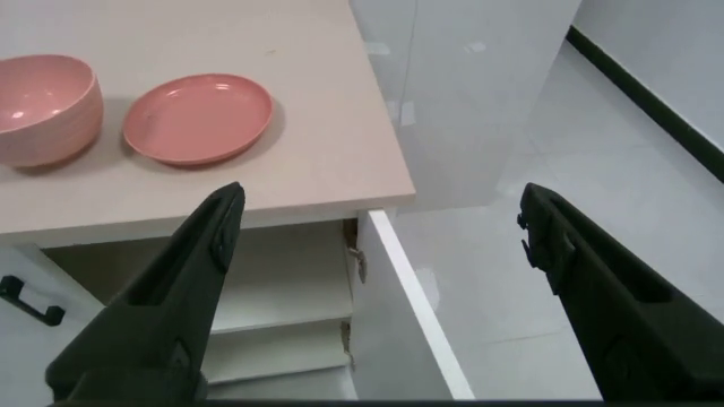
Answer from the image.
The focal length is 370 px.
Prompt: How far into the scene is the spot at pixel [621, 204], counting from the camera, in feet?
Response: 4.3 ft

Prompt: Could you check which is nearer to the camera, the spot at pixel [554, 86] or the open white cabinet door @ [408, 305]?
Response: the open white cabinet door @ [408, 305]

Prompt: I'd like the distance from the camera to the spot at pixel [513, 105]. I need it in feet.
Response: 3.5 ft

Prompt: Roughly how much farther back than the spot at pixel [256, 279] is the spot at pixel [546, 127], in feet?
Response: 2.9 ft

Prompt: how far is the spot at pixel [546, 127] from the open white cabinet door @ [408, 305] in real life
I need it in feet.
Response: 5.0 ft

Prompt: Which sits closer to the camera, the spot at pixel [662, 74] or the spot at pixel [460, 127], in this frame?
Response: the spot at pixel [460, 127]

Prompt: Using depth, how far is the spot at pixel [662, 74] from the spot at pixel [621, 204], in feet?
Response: 2.3 ft

